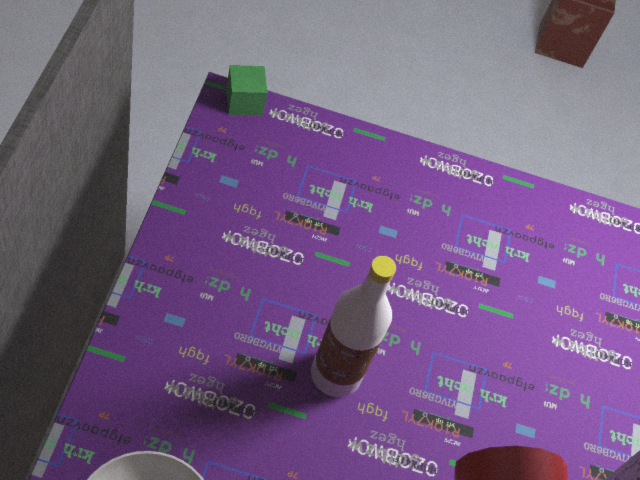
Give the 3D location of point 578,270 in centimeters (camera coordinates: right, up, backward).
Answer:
(42.4, -5.0, -165.5)

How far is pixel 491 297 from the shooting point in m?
1.595

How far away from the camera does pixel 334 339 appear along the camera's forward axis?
1.338 meters

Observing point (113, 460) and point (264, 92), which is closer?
point (113, 460)

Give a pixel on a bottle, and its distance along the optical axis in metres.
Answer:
(354, 332), 1.297 metres

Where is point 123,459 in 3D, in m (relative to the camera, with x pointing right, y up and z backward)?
(-0.253, -0.283, -1.299)

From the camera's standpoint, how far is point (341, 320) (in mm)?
1302

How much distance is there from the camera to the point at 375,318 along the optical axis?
128.5 centimetres

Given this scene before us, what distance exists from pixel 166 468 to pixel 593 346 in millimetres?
693

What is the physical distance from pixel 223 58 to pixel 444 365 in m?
1.444

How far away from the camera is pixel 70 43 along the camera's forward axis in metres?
1.413

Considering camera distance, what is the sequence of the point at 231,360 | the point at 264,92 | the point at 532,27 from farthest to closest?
the point at 532,27
the point at 264,92
the point at 231,360

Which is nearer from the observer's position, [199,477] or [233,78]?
[199,477]

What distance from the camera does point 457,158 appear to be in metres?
1.740

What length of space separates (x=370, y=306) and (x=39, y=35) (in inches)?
66.80

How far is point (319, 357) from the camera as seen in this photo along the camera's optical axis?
4.626 feet

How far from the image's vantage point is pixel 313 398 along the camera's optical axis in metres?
1.445

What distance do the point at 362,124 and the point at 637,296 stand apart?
1.774ft
